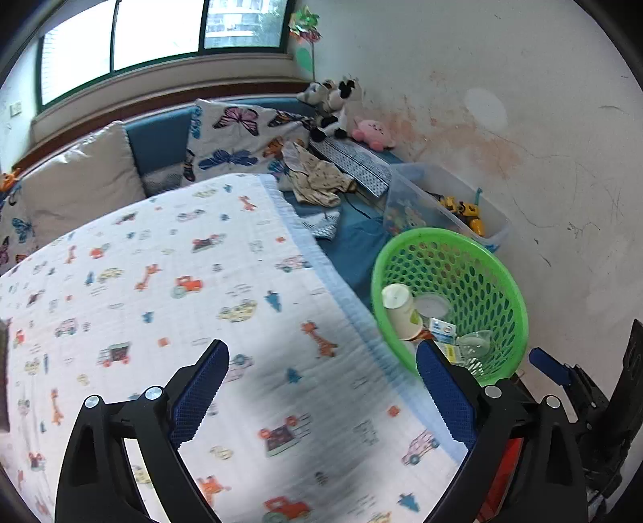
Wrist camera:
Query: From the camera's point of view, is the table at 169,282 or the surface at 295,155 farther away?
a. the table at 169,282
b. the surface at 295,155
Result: b.
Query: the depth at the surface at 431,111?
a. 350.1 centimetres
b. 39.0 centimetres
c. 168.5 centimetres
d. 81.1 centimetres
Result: d.
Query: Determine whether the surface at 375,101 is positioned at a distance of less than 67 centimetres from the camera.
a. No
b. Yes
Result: a.
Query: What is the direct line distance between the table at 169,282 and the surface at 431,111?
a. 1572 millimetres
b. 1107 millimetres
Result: b.
